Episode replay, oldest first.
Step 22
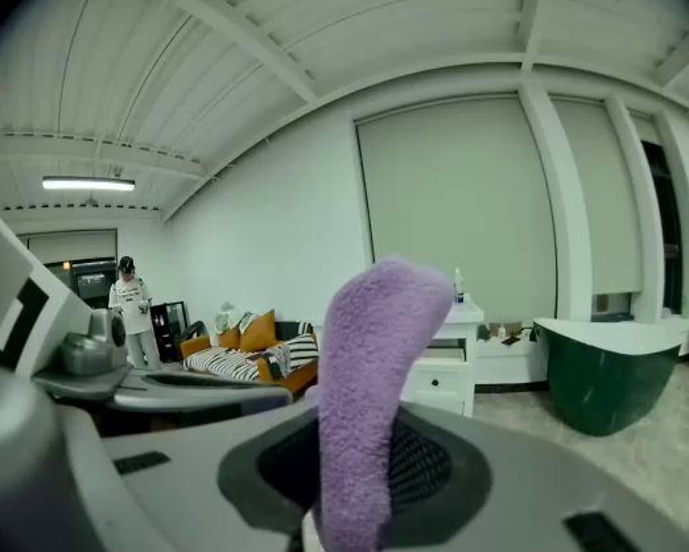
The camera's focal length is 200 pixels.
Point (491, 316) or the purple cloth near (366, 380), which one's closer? The purple cloth near (366, 380)
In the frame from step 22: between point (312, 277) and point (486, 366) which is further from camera Point (312, 277)
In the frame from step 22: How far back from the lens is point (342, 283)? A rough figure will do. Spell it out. One hundred seventy centimetres
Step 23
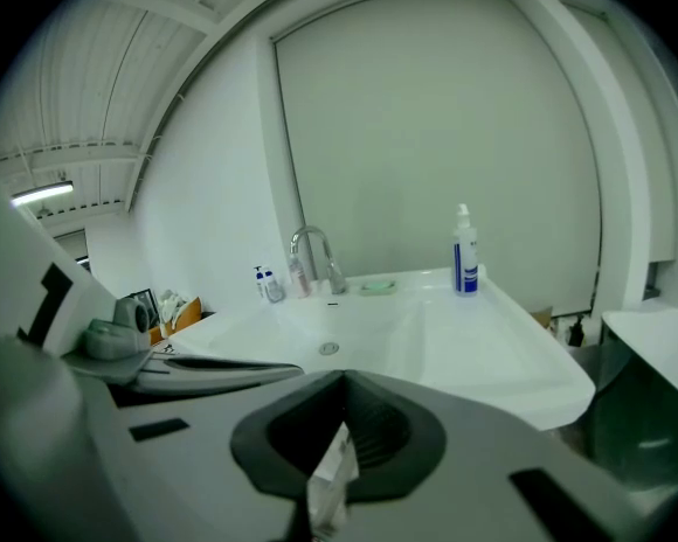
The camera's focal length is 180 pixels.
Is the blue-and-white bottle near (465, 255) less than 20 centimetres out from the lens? No
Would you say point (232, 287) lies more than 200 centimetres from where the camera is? No
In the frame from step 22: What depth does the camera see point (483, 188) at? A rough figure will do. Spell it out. One hundred thirty-six centimetres
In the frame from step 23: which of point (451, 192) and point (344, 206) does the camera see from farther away Point (344, 206)
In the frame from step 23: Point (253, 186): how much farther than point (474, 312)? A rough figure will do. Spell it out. Forty-five centimetres
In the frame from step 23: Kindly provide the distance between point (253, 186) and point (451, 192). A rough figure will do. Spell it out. Ninety centimetres
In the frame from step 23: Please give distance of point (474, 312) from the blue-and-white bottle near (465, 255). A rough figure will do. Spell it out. Fifteen centimetres
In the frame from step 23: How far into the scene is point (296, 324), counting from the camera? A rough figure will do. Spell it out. Sixty-six centimetres
